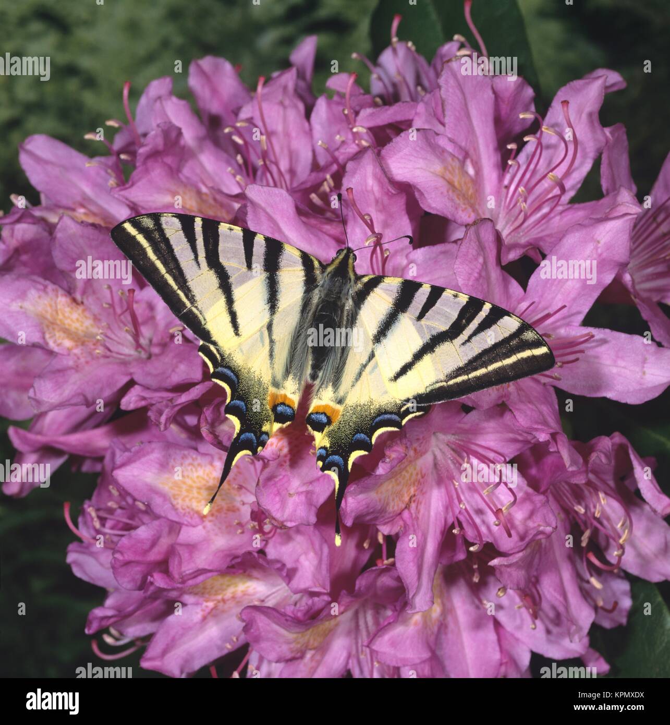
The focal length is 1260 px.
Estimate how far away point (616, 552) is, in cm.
21.3
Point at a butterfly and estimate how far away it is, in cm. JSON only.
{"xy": [321, 336], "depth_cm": 20.4}
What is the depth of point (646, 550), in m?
0.217
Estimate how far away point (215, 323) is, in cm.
19.9
